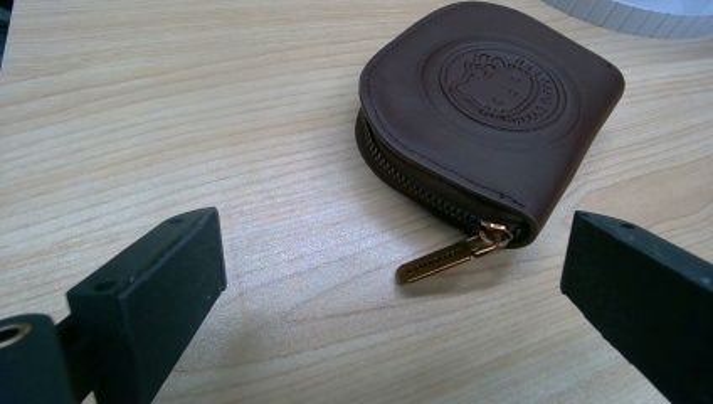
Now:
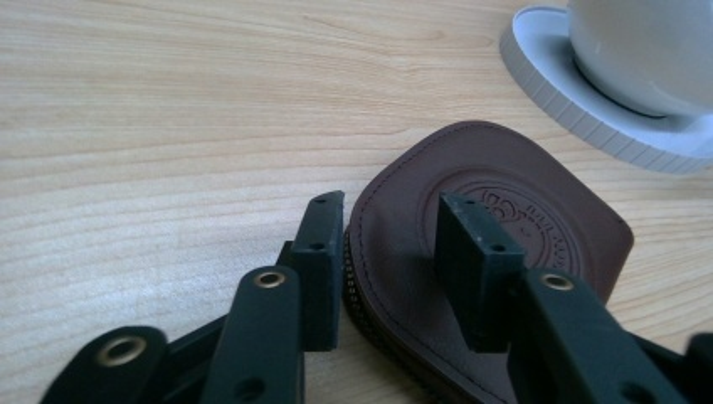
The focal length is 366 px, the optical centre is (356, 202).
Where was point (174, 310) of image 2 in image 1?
[232, 177]
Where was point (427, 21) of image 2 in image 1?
out of view
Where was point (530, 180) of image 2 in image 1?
[519, 41]
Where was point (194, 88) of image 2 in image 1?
[216, 21]
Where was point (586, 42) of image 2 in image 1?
out of view
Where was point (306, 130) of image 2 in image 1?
[317, 42]
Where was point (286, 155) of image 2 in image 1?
[303, 62]
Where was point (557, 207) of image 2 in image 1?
[545, 59]
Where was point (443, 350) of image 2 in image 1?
[447, 164]
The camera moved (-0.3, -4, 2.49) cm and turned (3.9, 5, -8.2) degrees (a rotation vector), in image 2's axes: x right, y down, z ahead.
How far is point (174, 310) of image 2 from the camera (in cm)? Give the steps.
Same point in image 1: (232, 177)
Lens distortion: small
Corrected for the turn = (232, 177) rotated by (-3.9, -5, 8.2) degrees = (199, 181)
Parallax in y = 181 - 310 = -129 px
Pixels from centre = 181 - 202 = -21 px
Depth = (focal length * move down - pixels from centre * move ahead) / parallax = (366 * (-4) - (-21) * 2.49) / (-129) = (-1464 - (-52.29)) / (-129) = -1411.71 / (-129) = 10.9 cm
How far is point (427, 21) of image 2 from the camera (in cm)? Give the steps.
Same point in image 1: out of view, so can't triangulate
Estimated depth ~ 26.0 cm
